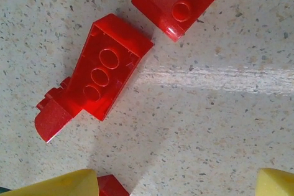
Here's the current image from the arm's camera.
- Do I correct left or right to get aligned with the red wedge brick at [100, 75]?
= left
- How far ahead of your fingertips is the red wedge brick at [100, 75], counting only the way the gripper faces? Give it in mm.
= 68
